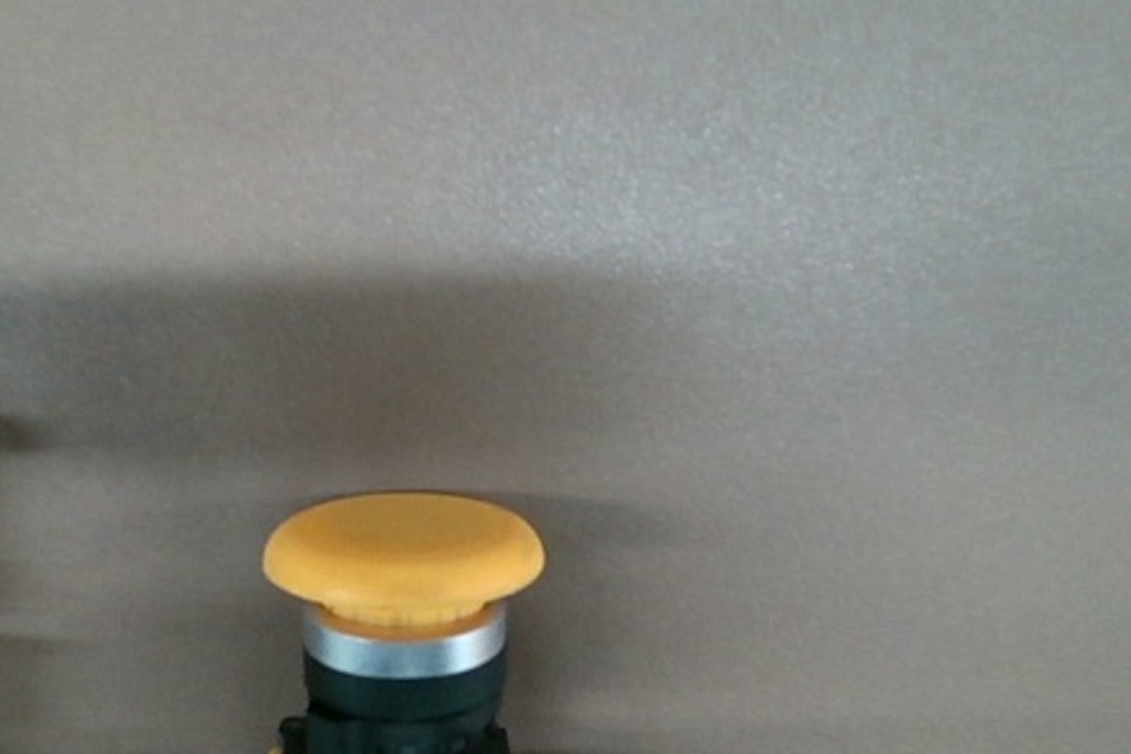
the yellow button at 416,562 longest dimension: 3.8 cm.
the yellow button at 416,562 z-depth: 13.2 cm.
